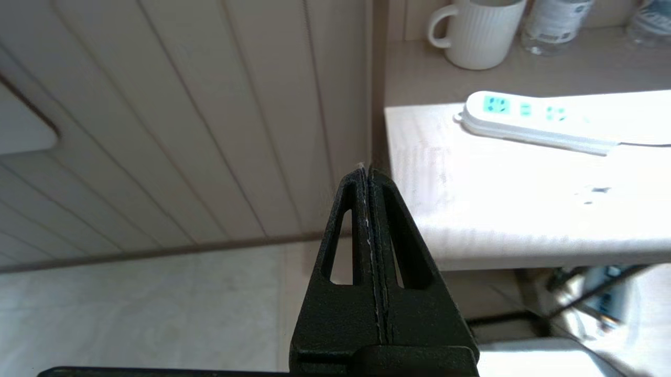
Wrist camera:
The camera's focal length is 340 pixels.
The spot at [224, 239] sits 1.220 m from the camera.
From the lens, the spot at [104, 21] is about 0.543 m away.
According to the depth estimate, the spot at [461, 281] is 1.064 m from the camera.
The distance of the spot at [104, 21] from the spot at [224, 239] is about 0.809 m.
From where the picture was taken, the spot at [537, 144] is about 0.388 m away.
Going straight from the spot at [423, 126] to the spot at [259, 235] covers 0.902 m.
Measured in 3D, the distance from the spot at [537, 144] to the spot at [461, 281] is 0.773 m.
